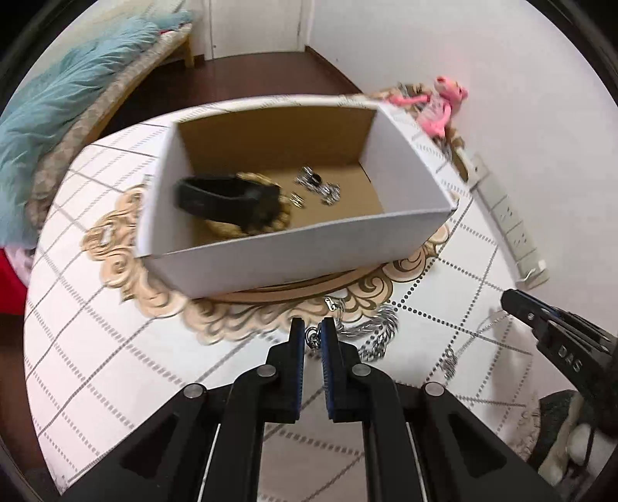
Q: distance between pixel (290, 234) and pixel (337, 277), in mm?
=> 78 millimetres
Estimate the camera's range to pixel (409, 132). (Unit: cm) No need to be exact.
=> 28 centimetres
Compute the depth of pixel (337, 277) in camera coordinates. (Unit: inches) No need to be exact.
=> 7 inches
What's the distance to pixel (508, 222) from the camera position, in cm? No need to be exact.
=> 50 centimetres
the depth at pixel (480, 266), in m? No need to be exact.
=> 0.20 metres
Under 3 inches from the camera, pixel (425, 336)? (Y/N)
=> N
